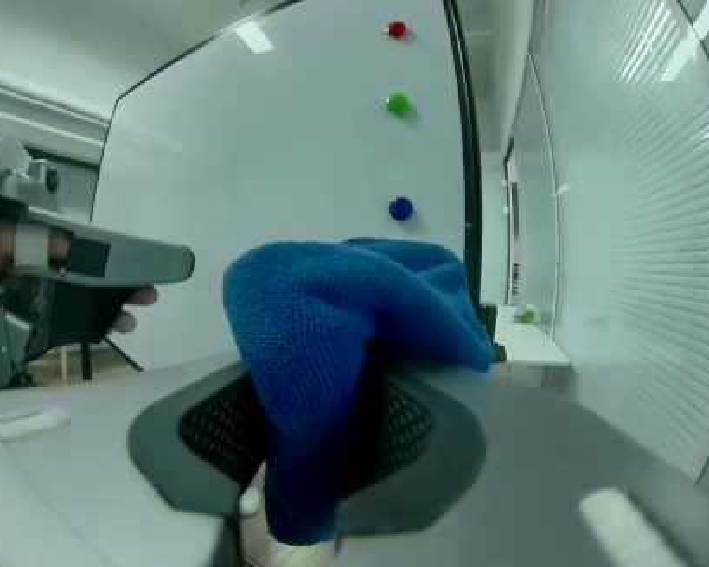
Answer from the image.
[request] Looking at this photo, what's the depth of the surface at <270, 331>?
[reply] About 2.8 inches
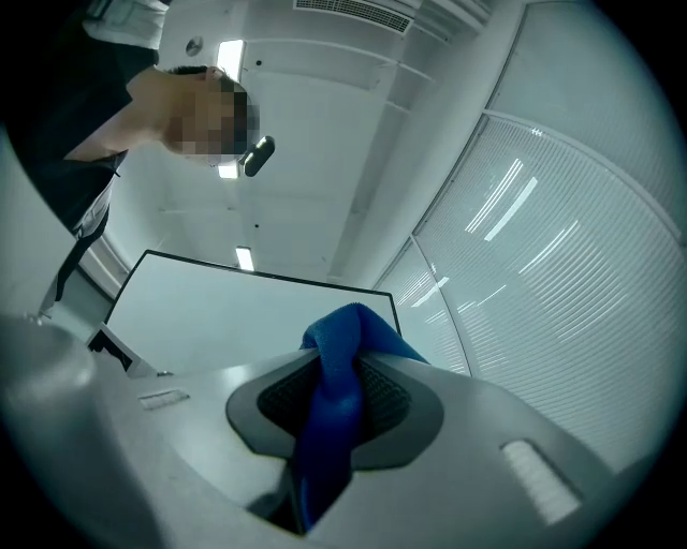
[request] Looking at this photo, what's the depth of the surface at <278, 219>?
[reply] About 81.7 inches
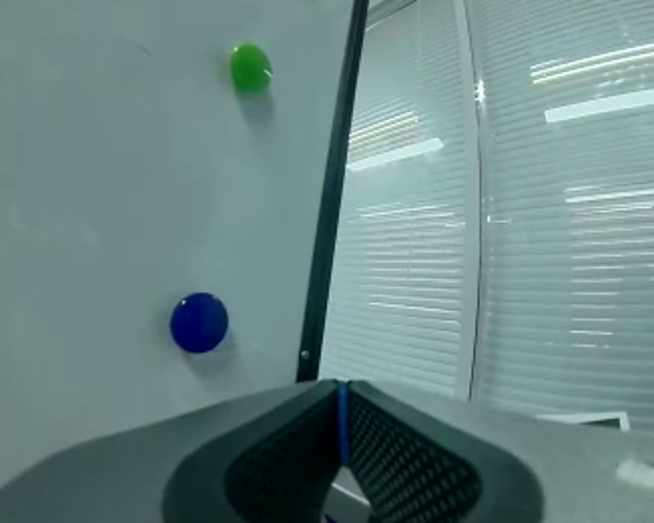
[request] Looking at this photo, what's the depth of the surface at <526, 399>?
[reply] About 17.5 inches
